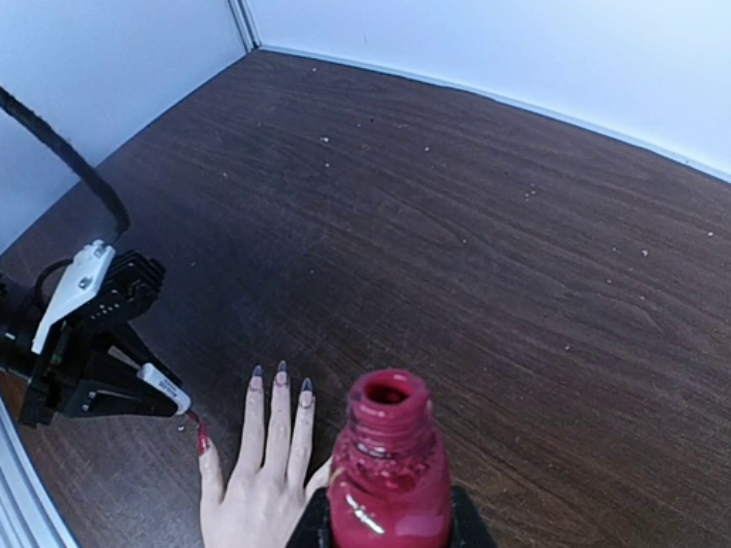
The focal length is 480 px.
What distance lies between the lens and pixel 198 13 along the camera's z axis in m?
0.786

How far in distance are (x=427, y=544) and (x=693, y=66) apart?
556mm

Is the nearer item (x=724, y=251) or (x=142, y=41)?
(x=724, y=251)

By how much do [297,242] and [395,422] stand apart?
452 millimetres

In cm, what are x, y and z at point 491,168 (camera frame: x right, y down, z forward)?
(14.2, -11.9, 52.1)

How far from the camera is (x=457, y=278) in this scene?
0.440 m

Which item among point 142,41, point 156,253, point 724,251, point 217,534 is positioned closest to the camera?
point 217,534

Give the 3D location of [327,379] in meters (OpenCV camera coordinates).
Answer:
(-0.033, 0.090, 0.403)

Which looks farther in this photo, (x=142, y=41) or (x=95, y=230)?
(x=142, y=41)

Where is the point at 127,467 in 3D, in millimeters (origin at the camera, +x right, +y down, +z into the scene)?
(-218, 178, 380)

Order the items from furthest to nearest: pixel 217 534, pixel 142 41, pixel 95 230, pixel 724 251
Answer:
1. pixel 142 41
2. pixel 95 230
3. pixel 724 251
4. pixel 217 534

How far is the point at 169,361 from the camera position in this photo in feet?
1.462

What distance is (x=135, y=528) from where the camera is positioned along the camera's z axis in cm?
34.3

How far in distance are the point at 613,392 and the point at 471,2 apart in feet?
1.615

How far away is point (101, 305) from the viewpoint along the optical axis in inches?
9.01

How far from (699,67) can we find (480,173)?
0.285m

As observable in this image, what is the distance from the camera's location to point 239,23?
85.8 centimetres

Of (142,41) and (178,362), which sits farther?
(142,41)

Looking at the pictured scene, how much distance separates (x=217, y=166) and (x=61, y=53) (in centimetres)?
36.5

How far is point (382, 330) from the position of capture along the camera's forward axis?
422mm

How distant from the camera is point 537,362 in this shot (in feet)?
1.225

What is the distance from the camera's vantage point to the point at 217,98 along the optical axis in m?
0.762

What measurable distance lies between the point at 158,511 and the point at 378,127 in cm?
51.1
